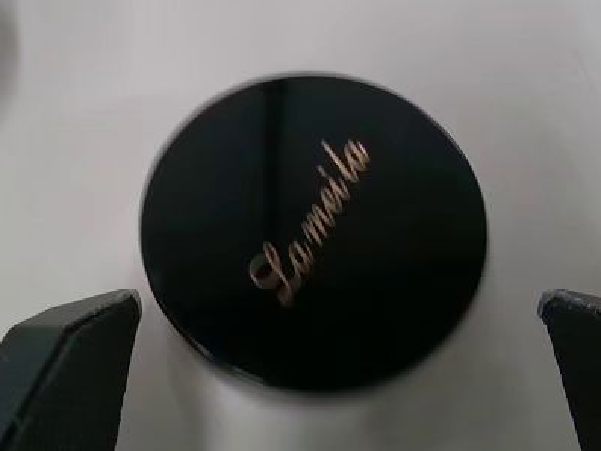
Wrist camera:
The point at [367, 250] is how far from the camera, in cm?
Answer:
9.2 cm.
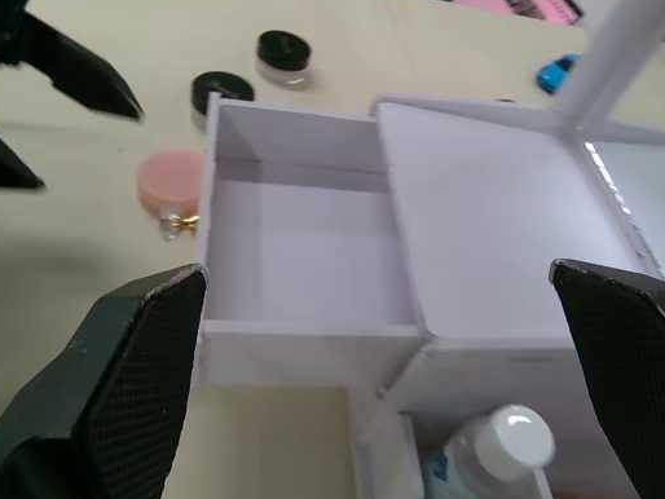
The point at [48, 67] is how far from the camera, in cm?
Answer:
26.4 cm.
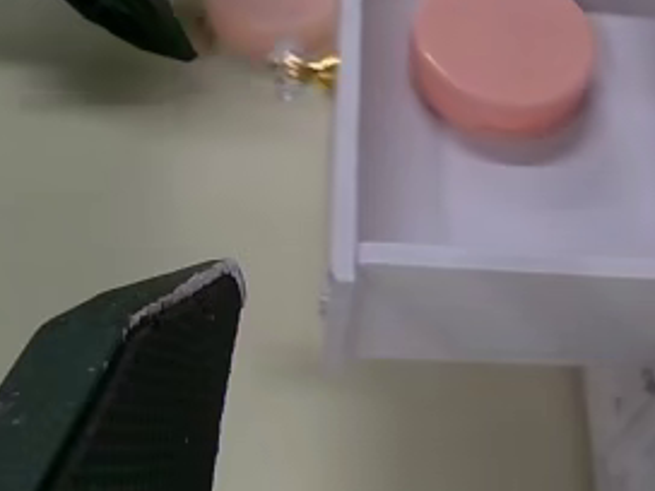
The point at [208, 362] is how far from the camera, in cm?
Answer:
9.5 cm.
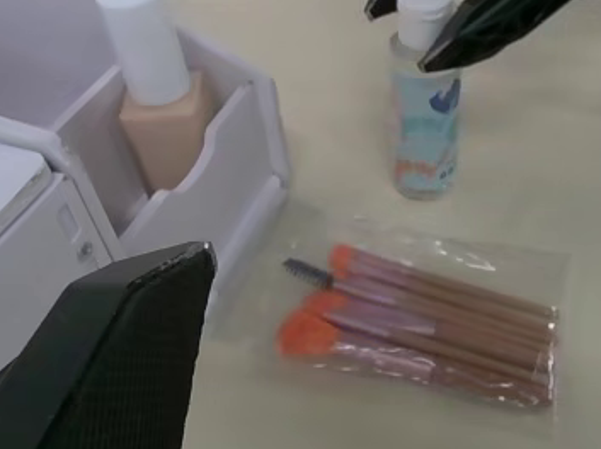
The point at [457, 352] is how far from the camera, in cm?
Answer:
26.4 cm.
